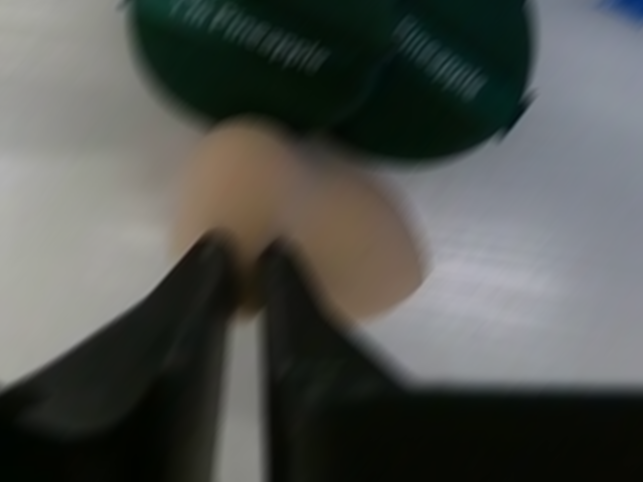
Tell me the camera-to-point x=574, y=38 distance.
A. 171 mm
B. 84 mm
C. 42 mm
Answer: A.
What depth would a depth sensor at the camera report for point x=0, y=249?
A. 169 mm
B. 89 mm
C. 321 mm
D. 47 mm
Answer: A.
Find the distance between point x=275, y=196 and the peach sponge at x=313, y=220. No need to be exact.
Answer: 9 mm.
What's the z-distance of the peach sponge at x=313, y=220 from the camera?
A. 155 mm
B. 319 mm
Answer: A.
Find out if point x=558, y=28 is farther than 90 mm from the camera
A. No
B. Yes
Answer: B.
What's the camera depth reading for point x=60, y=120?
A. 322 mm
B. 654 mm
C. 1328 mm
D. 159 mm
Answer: D.
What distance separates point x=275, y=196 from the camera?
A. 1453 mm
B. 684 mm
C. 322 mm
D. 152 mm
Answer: D.
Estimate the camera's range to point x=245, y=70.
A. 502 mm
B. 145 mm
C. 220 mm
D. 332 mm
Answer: B.
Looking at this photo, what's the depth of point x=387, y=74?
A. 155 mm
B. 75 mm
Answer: A.
